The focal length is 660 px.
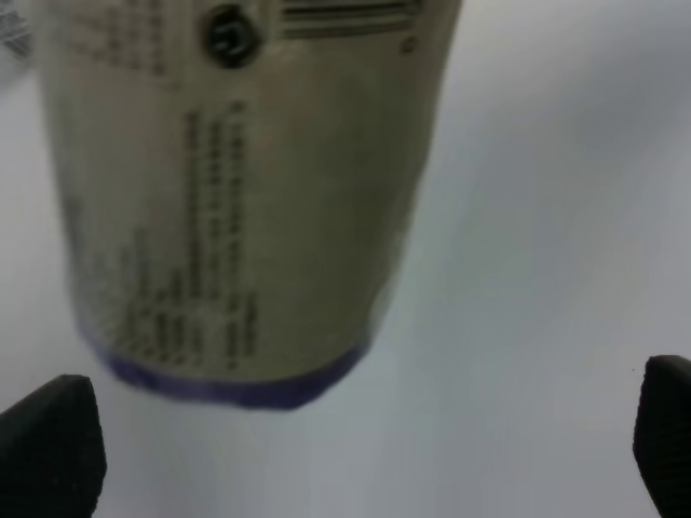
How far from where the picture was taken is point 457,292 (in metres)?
0.351

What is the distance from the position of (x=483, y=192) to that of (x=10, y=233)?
0.939ft

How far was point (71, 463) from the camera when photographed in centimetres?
10.8

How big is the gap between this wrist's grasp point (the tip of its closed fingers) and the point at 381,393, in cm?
23.3

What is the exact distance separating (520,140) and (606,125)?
1.74 inches

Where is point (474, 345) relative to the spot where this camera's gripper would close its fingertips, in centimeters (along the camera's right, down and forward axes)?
(6.2, 1.7, 22.5)

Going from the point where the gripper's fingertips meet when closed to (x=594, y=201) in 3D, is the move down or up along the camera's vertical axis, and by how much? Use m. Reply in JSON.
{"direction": "up", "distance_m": 0.059}

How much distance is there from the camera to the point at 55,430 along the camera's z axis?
103mm

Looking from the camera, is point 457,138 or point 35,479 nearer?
point 35,479

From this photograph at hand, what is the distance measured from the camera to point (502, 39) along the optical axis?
1.223 feet

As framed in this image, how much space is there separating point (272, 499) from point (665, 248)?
24.0 centimetres

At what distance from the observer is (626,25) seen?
1.185 feet

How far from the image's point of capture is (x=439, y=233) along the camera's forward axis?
0.359m

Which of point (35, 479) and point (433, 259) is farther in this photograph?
point (433, 259)

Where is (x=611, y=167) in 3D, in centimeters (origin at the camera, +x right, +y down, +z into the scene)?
(13.8, -4.9, 34.9)

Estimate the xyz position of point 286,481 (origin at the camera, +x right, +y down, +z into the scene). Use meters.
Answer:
(-0.033, 0.117, 0.349)

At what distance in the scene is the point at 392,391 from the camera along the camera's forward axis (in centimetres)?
34.8

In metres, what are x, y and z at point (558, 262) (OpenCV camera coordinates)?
(0.109, 0.001, 0.345)

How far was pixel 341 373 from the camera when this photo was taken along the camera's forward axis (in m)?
0.354

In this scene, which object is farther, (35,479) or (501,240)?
(501,240)

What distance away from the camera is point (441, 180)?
365 mm

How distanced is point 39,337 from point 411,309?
0.220 m

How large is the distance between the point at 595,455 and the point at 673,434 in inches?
9.32

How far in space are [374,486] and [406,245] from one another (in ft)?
0.419

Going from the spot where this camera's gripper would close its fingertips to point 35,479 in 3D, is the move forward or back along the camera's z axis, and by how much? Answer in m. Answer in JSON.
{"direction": "back", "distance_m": 0.023}
